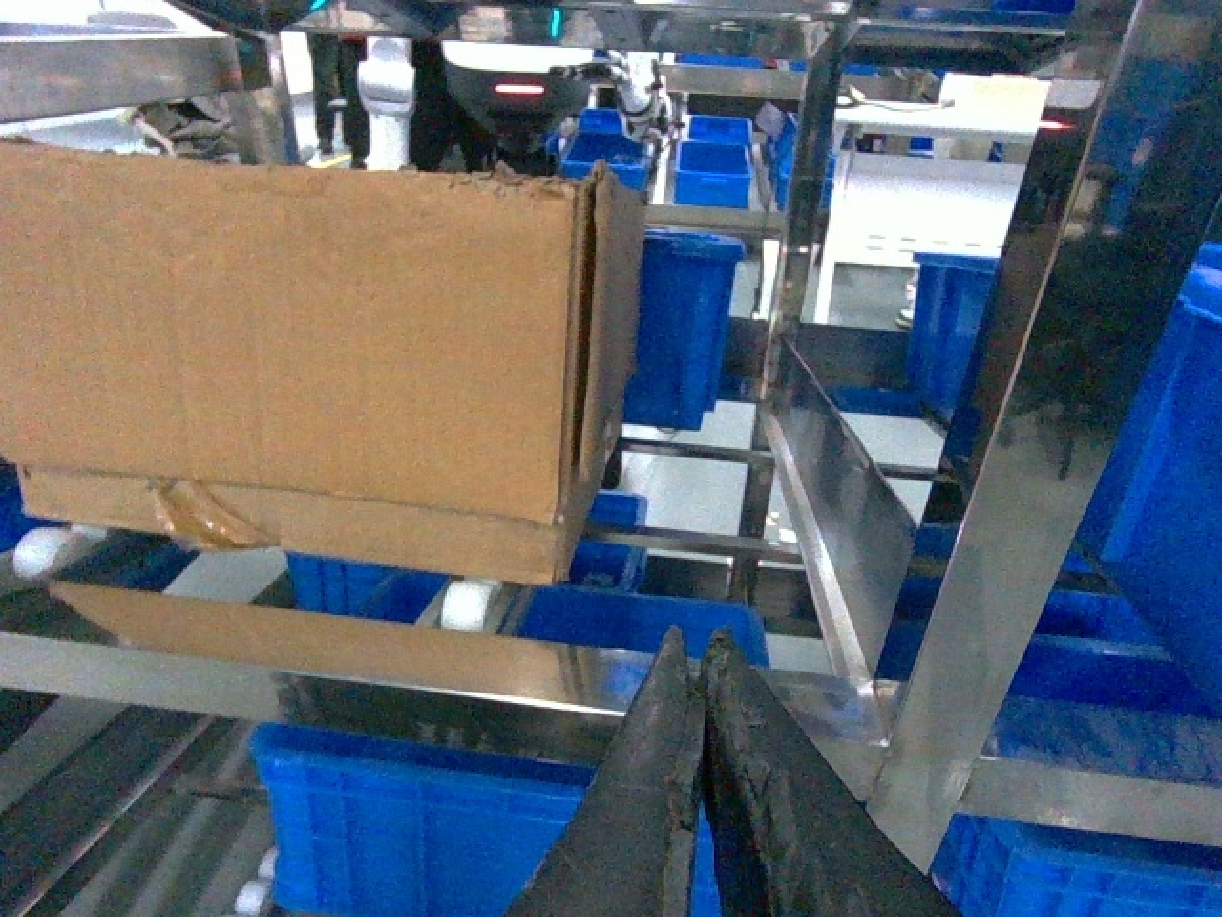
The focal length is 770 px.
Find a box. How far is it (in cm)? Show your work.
Pixel: (249, 363)
Opposite edges: (306, 553), (322, 171)
Apparent size = sqrt((322 - 306)**2 + (553 - 171)**2) = 382 px
True size ~ 18.7 cm
Depth = focal length * true size / apparent size = 770 * 18.7 / 382 = 37.7 cm
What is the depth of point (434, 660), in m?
0.344
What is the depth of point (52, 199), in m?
0.343
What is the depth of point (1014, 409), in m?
0.245
